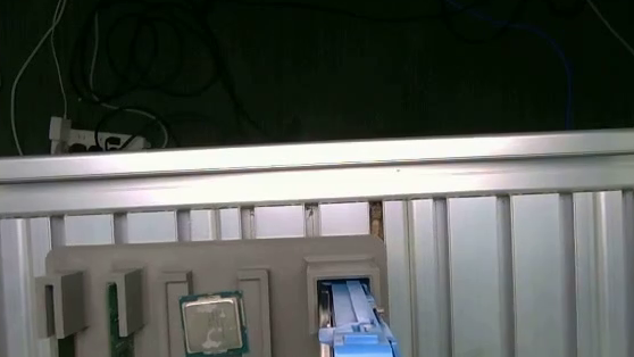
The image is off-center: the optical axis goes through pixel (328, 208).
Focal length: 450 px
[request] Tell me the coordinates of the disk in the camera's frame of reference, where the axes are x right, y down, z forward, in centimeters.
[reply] 0.9, 4.4, 17.3
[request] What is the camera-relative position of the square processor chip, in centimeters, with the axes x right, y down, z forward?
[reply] -6.6, 6.9, 26.0
